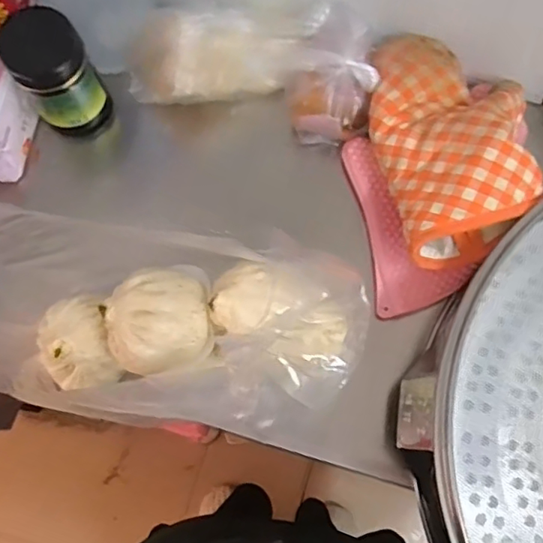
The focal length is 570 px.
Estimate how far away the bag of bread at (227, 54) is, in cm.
55.4
